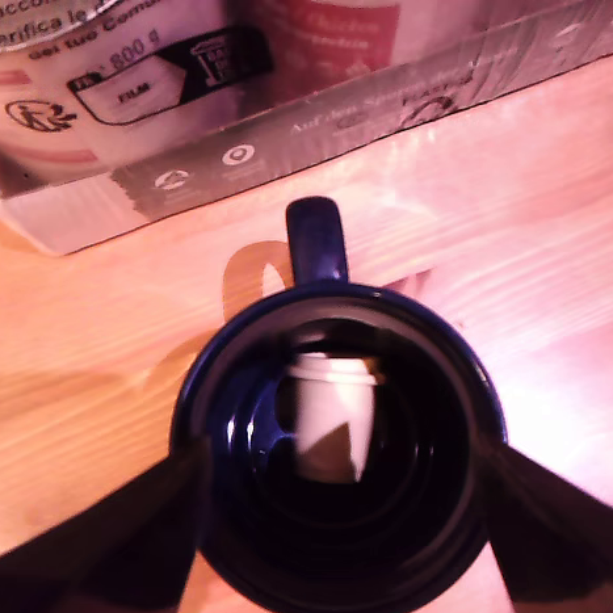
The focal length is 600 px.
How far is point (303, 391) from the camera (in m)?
0.19
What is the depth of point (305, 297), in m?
0.15
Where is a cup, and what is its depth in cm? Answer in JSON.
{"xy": [317, 243], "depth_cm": 16.2}
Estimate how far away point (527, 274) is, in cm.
24.6
